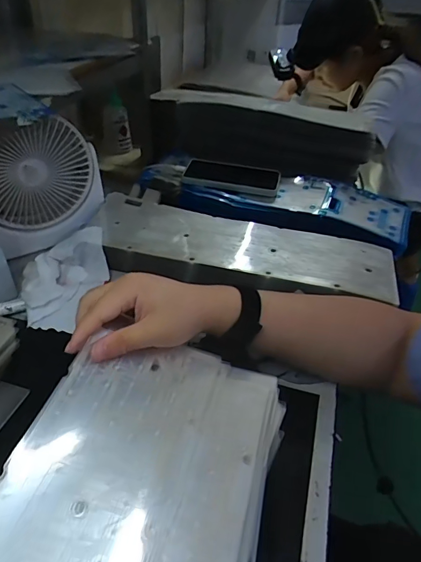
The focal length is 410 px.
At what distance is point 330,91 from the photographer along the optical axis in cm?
137.7

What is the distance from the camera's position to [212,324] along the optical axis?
0.39 meters

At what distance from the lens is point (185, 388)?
1.214ft

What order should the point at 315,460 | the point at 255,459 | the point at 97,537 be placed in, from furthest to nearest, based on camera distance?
the point at 315,460
the point at 255,459
the point at 97,537

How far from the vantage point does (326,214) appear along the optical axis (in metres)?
0.66

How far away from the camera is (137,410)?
34.9 centimetres

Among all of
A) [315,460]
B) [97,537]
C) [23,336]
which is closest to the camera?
[97,537]

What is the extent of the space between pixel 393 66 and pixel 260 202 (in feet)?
2.17

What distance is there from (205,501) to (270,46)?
253.3cm

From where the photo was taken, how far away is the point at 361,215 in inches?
26.71

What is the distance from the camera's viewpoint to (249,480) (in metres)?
0.31

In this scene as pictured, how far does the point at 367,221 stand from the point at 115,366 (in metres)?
0.49

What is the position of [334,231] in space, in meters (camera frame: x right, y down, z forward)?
(0.189, -0.076, 0.625)

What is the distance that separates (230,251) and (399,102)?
0.76 m

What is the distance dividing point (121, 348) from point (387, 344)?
0.27m

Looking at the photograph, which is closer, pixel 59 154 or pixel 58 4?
pixel 59 154

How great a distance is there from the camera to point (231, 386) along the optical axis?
0.38 m

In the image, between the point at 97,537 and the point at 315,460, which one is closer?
the point at 97,537

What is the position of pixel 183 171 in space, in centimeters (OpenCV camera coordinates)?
(-4.9, -19.8, 74.6)

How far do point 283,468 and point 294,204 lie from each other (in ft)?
1.39

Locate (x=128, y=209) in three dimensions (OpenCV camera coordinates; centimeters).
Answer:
(-12.8, -11.2, 64.5)

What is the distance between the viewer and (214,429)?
1.117 feet

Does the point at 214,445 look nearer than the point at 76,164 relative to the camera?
Yes
